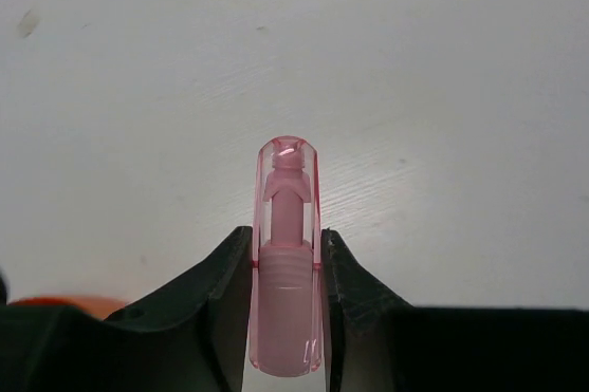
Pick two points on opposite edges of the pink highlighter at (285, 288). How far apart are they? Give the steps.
Real size ≈ 8.9 cm
Edge pixels: (285, 136), (285, 376)
Size in pixels = 376 - 136 = 240 px
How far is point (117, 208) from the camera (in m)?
0.40
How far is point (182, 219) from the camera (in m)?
0.39
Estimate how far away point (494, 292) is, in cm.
35.1
